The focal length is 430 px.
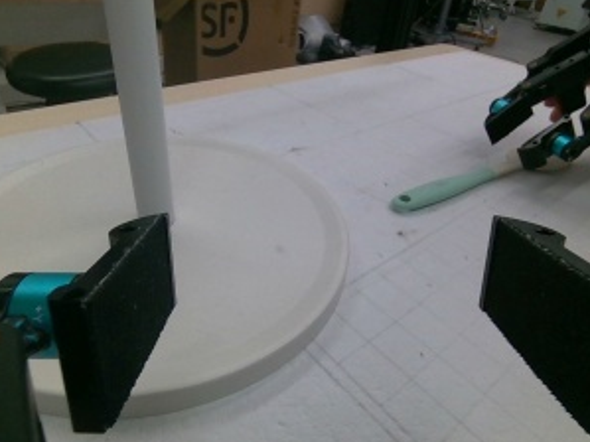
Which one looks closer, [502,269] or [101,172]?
[502,269]

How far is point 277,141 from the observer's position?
36.9cm

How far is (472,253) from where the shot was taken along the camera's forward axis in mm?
265

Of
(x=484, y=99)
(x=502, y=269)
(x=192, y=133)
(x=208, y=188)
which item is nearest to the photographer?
(x=502, y=269)

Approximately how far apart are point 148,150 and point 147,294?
131mm

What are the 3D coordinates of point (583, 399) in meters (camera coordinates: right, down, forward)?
(0.048, 0.030, 0.072)

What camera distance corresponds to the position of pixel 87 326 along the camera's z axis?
0.214ft

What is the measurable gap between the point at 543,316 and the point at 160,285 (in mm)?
79

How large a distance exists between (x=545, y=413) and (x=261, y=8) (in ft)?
5.869

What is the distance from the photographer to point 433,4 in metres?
3.339

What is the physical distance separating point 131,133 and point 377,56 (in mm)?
552

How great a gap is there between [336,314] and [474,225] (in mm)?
136

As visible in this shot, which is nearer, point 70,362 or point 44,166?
point 70,362

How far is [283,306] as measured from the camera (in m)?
0.196

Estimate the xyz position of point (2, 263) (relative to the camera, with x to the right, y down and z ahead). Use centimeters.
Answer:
(-13.9, 2.0, 19.9)

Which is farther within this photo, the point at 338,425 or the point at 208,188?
the point at 208,188

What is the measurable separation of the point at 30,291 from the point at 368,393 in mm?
139

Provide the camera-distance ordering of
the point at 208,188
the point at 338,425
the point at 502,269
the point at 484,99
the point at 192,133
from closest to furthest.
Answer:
the point at 502,269 → the point at 338,425 → the point at 208,188 → the point at 192,133 → the point at 484,99

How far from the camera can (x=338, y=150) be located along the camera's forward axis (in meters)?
0.365

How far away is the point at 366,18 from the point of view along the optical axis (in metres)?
2.690

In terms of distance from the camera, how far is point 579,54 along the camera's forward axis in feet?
1.087

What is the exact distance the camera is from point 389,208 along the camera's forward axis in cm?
29.7

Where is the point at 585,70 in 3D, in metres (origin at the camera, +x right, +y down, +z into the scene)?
(0.221, -0.115, 0.328)
